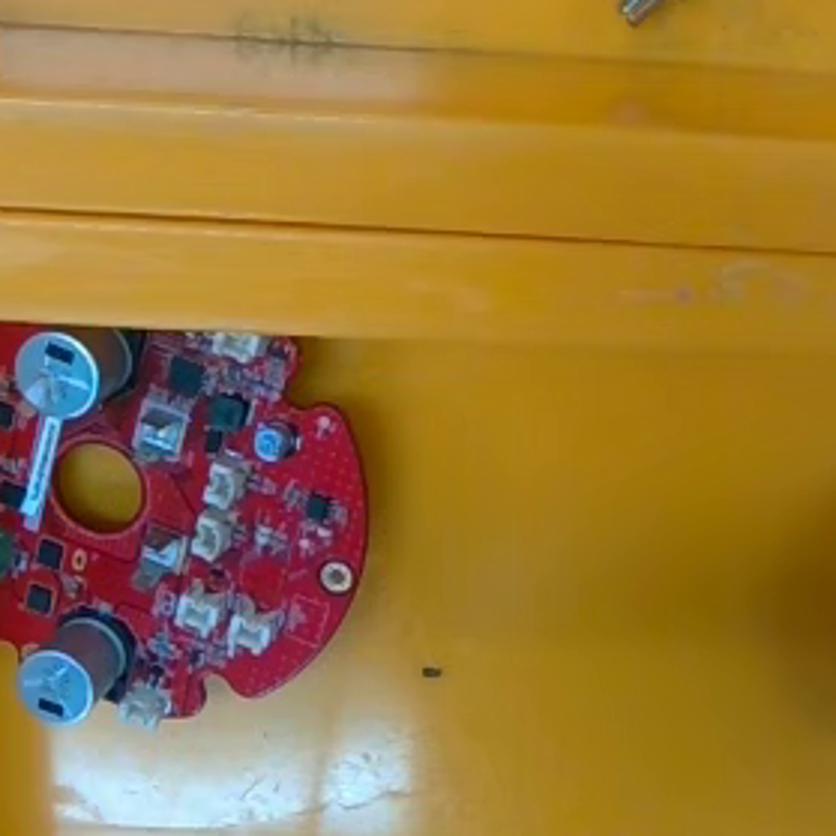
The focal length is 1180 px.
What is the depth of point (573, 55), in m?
0.213
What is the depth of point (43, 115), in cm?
15.1
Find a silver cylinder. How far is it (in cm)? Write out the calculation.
Pixel: (82, 663)
Endpoints: (31, 711), (111, 631)
Size in the image = sqrt((111 - 31)**2 + (711 - 631)**2) = 113 px
True size ~ 2.1 cm
Depth = focal length * true size / size in the image = 1180 * 2.1 / 113 = 21.9 cm
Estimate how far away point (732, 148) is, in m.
0.155
